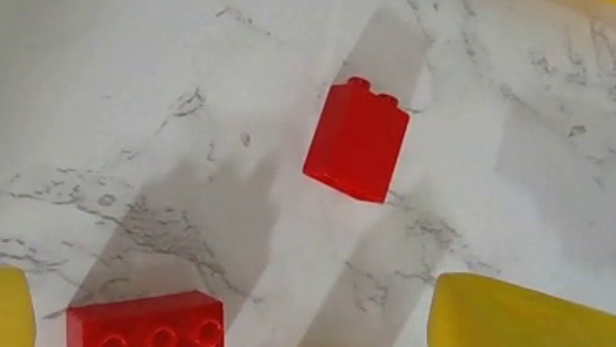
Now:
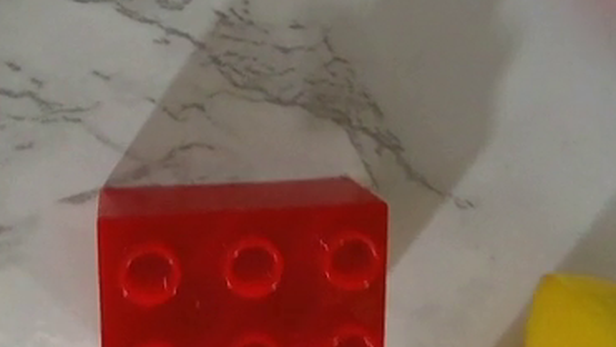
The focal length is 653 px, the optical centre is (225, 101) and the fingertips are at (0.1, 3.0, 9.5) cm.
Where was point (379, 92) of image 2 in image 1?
[211, 242]
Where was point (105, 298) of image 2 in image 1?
out of view
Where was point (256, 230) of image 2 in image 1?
[162, 320]
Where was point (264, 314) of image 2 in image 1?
out of view
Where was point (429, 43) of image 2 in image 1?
[235, 215]
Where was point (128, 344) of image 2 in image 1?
out of view
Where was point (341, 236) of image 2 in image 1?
[203, 320]
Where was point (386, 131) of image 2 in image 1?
[216, 263]
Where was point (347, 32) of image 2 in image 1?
[195, 211]
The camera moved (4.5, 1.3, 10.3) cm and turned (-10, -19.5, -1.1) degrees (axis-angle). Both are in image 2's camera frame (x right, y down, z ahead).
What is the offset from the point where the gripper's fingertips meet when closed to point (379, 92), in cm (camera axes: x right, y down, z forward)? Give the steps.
In image 1: (211, 242)
Lens distortion: small
With the camera's turn undone = (211, 242) rotated by (10, 19.5, 1.1) degrees = (437, 131)
Disparity in x = 437 - 379 = 58 px
Pixels from centre = 437 - 225 = 212 px
Depth = (focal length * move right - pixels from centre * move ahead) / disparity = (653 * 4.5 - 212 * 10.3) / 58 = (2938.5 - 2183.6) / 58 = 754.9 / 58 = 13.0 cm
Right of the camera = (x - centre x) * depth / focal length = (379 - 225) * 13.0 / 653 = 3.1 cm
Down from the camera = (y - centre y) * depth / focal length = (92 - 101) * 13.0 / 653 = -0.2 cm
From the fingertips = (right, down, depth) - fingertips = (3.1, -0.2, 13.0) - (0.1, 3.0, 9.5) = (3.0, -3.2, 3.5) cm
Between the fingers? no
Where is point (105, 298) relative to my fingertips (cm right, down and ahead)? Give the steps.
In image 1: out of view, so can't triangulate
Depth: about 10.1 cm
Right of the camera = (x - centre x) * depth / focal length = (105 - 225) * 10.1 / 653 = -1.9 cm
Down from the camera = (y - centre y) * depth / focal length = (298 - 101) * 10.1 / 653 = 3.0 cm
From the fingertips = (right, down, depth) - fingertips = (-1.9, 3.0, 10.1) - (0.1, 3.0, 9.5) = (-2.0, 0.0, 0.6) cm
Between the fingers? yes
